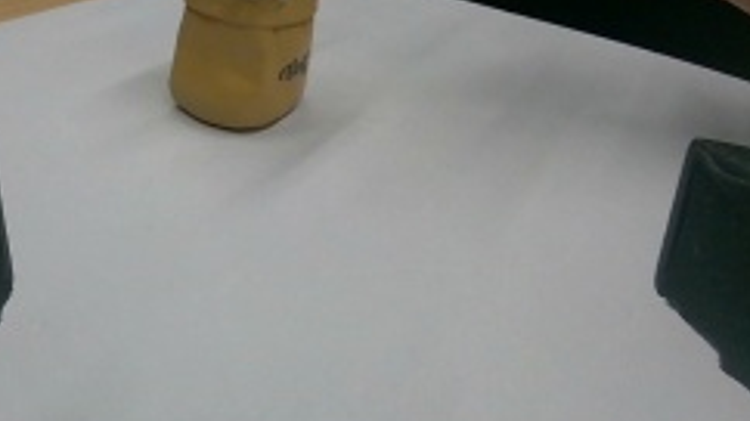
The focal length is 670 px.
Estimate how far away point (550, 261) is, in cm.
30.3
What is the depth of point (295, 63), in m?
0.368
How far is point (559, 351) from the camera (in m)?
0.255
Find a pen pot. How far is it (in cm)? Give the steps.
Location: (246, 35)
Edge pixels: (181, 31), (309, 53)
Apparent size = sqrt((309 - 181)^2 + (53 - 31)^2) = 130 px
True size: about 7.1 cm
Depth = focal length * true size / apparent size = 670 * 7.1 / 130 = 36.6 cm
